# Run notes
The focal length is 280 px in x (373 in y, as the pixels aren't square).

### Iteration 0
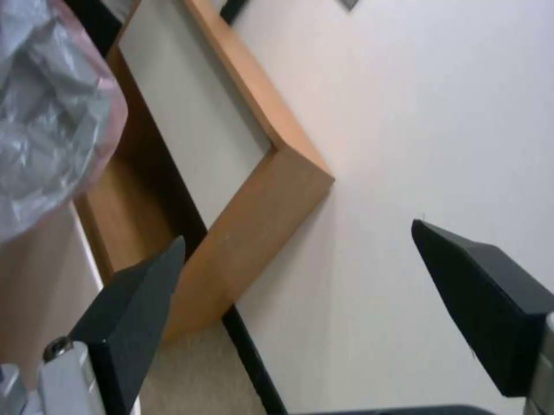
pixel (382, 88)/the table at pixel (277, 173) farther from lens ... Pixel (382, 88)
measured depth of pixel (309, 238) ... 72.5cm
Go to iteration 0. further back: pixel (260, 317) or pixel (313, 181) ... Pixel (260, 317)
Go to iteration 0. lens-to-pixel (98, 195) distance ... 61.2cm

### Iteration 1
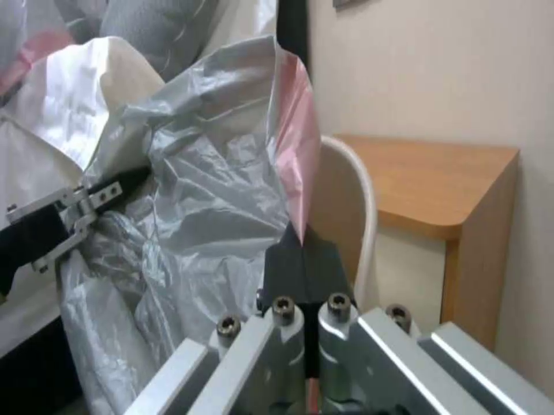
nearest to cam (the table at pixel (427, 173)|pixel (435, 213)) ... Pixel (435, 213)
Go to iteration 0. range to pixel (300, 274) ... 73.2cm
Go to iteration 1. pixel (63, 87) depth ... 36.0cm
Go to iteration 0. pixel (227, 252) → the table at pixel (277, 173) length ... 16.0cm
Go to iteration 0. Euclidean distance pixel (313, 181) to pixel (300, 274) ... 23.2cm
